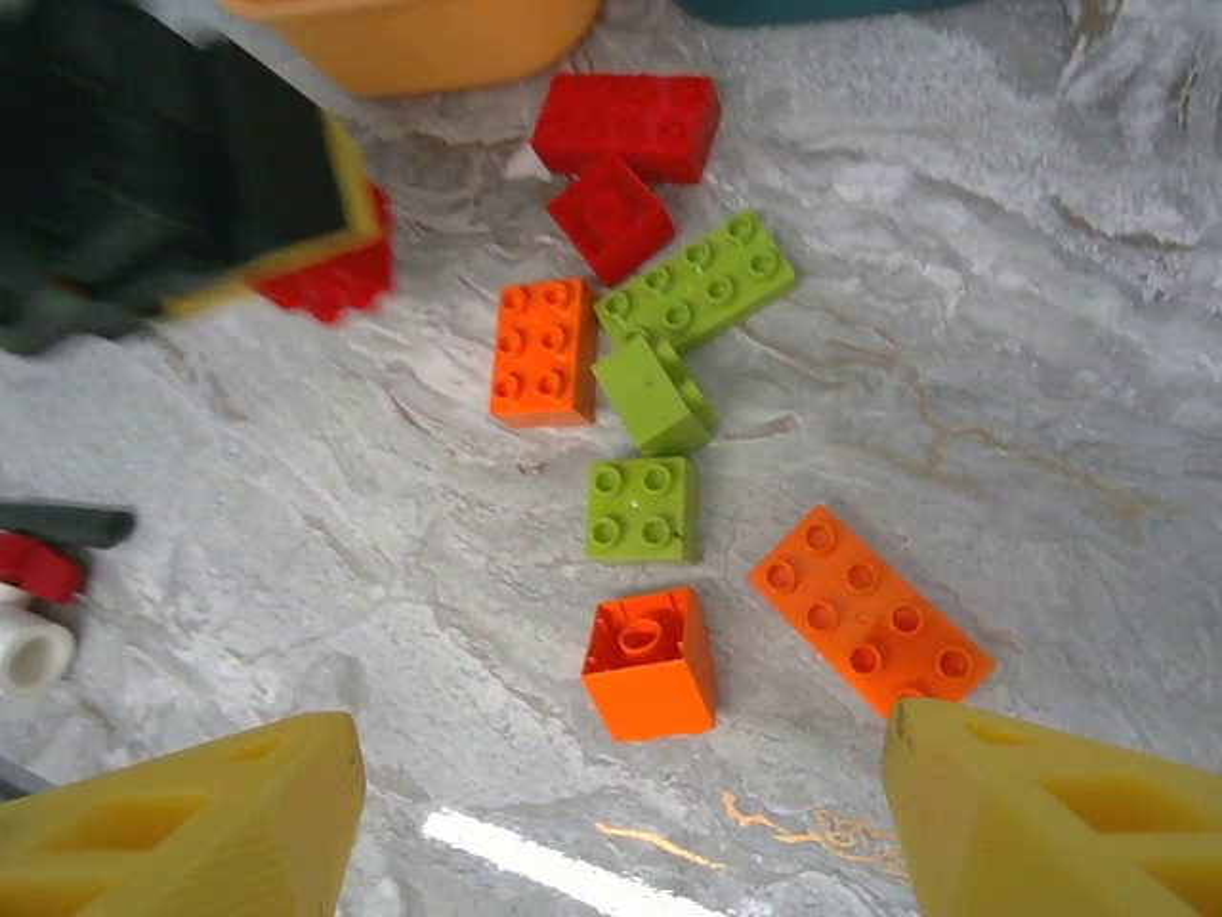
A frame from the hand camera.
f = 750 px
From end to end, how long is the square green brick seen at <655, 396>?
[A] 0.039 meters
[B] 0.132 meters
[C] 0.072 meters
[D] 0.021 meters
[A] 0.039 meters
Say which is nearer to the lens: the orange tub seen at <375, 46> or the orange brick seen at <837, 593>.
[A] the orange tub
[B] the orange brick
[B] the orange brick
